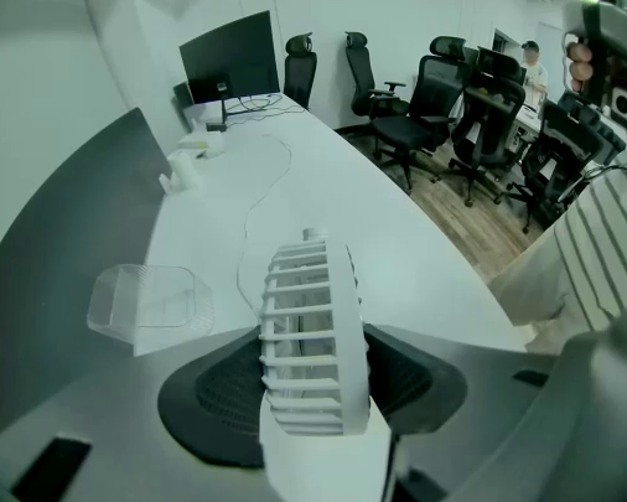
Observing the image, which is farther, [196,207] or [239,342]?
[196,207]

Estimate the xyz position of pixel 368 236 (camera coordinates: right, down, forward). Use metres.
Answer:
(0.100, -0.026, 0.330)

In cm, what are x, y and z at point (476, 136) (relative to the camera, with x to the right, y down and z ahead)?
(118.9, -79.8, 95.1)

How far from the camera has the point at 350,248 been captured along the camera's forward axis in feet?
1.044

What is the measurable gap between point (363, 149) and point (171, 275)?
212.2 centimetres

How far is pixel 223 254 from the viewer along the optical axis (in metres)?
0.327

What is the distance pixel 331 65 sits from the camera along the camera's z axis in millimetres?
1396

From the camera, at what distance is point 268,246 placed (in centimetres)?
33.1

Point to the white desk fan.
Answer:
[309, 330]

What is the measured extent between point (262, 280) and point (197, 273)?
0.128 meters

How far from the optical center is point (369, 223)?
34.5 centimetres

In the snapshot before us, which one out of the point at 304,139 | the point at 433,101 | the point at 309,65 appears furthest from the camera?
the point at 433,101

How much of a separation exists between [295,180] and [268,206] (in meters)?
0.104

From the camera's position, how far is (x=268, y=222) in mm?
362

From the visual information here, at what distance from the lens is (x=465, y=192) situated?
1397 millimetres

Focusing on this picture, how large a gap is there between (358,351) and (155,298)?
1.229ft

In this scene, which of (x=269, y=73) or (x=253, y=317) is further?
(x=269, y=73)

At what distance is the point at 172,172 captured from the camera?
0.507m
